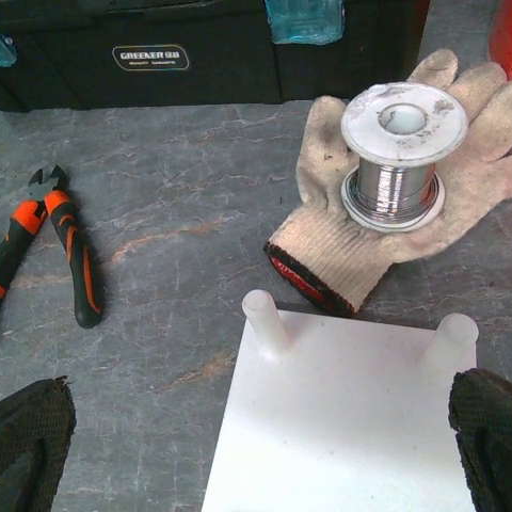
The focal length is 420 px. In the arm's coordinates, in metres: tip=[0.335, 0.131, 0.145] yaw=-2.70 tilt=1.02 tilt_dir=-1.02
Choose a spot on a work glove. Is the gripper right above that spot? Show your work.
Work glove: at (335, 258)
Where the gripper would land: (294, 452)
Offset right in the image ≈ 0.029 m
Offset up in the image ≈ 0.104 m
Image right, in the arm's axes = (cos(yaw), sin(yaw)) = (cos(-2.70), sin(-2.70)) = (-0.904, -0.427)
Image up, in the arm's axes = (-sin(yaw), cos(yaw)) = (0.427, -0.904)
Move = offset right × image right + offset up × image up = 0.029 × (-0.904, -0.427) + 0.104 × (0.427, -0.904) = (0.018, -0.106) m
Target = tip + move = (0.335, 0.131) + (0.018, -0.106) = (0.353, 0.025) m
Length of the move = √(0.018² + (-0.106)²) = 0.108 m
Lined up (within 0.02 m)? 0.108 ≥ 0.02, so no
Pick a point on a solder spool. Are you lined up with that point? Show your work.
Solder spool: at (401, 125)
Where the gripper would land: (294, 452)
Offset right in the image ≈ 0.068 m
Offset up in the image ≈ 0.151 m
Image right, in the arm's axes = (cos(yaw), sin(yaw)) = (cos(-2.70), sin(-2.70)) = (-0.904, -0.427)
Image up, in the arm's axes = (-sin(yaw), cos(yaw)) = (0.427, -0.904)
Move = offset right × image right + offset up × image up = 0.068 × (-0.904, -0.427) + 0.151 × (0.427, -0.904) = (0.003, -0.166) m
Target = tip + move = (0.335, 0.131) + (0.003, -0.166) = (0.338, -0.035) m
Length of the move = √(0.003² + (-0.166)²) = 0.166 m
Lined up (within 0.02 m)? 0.166 ≥ 0.02, so no
